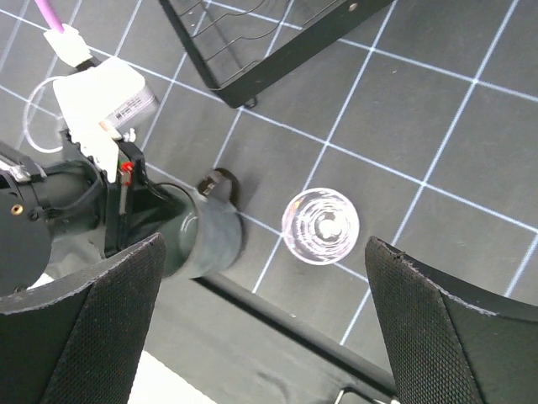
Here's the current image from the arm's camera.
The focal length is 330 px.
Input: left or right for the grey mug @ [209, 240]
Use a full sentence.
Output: In this image, the grey mug @ [209, 240] sits on the gripper's left.
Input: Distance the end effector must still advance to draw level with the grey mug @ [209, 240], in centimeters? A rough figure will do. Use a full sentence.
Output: The approach depth from the fingertips to the grey mug @ [209, 240] is about 8 centimetres.
